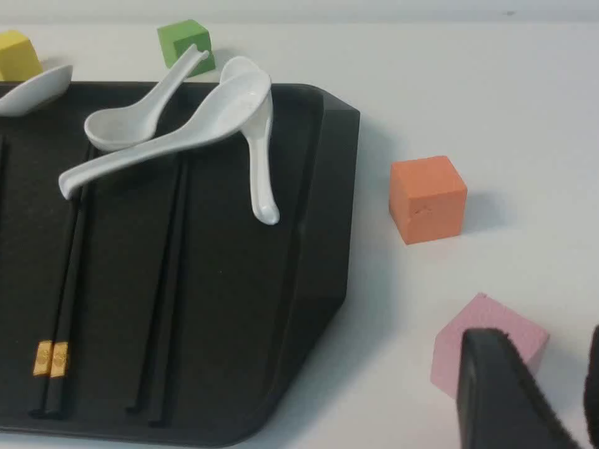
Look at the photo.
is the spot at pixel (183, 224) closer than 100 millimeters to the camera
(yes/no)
No.
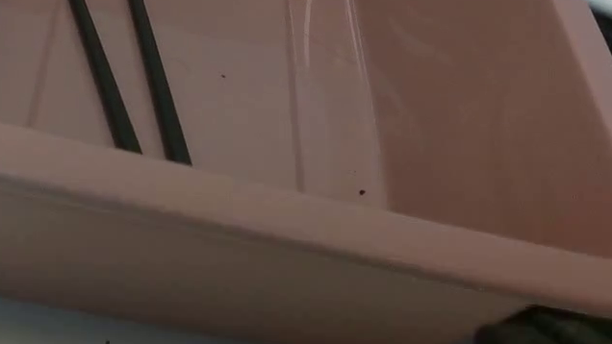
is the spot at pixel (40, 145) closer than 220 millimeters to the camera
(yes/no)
Yes.
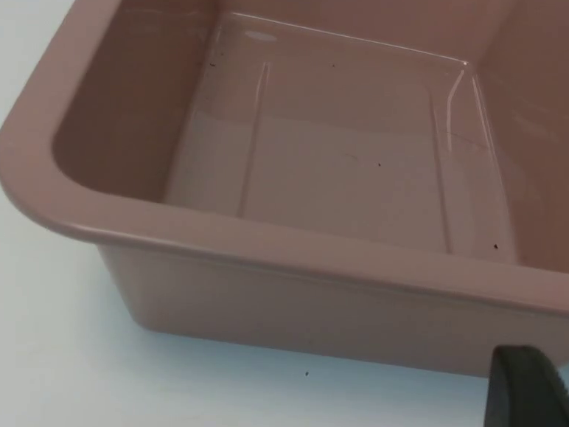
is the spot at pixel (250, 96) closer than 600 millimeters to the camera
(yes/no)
Yes.
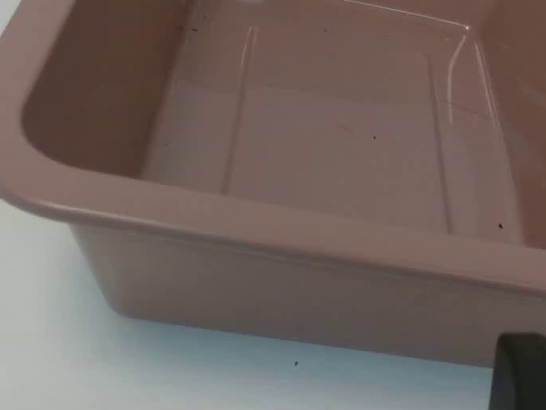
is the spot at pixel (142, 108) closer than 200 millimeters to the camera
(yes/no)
No.
